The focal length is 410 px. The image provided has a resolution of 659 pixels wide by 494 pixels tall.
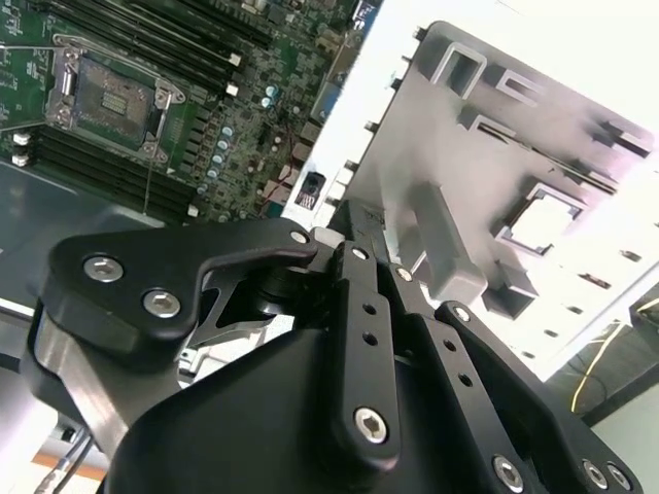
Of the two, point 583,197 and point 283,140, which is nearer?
point 283,140

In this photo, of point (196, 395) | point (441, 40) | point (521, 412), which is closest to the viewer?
point (196, 395)

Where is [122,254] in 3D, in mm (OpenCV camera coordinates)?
(-41, 2, 80)

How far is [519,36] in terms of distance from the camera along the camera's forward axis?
30.8 cm

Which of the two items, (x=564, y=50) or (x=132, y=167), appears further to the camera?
(x=132, y=167)

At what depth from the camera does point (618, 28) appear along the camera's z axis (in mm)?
305

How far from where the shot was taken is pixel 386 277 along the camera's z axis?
12.8cm

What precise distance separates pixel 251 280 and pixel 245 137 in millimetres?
255

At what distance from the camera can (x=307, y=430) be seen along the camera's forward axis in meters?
0.067

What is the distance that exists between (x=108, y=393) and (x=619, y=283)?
499 mm

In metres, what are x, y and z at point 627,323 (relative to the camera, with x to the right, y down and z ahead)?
(1.060, 0.282, 1.426)

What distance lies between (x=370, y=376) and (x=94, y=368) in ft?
0.158

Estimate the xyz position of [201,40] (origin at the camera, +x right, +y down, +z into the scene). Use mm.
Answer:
(-94, -152, 302)

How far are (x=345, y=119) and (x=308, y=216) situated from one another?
2.07 inches

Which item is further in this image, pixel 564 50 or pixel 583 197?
pixel 583 197

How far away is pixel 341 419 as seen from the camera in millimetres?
63

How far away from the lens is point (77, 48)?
0.306 m

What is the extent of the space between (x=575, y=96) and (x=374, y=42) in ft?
0.806

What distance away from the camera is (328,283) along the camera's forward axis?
0.115 metres

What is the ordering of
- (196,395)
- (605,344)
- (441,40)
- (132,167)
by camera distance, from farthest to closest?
(605,344) → (132,167) → (441,40) → (196,395)

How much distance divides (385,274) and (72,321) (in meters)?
0.086

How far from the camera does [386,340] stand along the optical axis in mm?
89

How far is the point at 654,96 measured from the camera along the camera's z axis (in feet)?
1.079
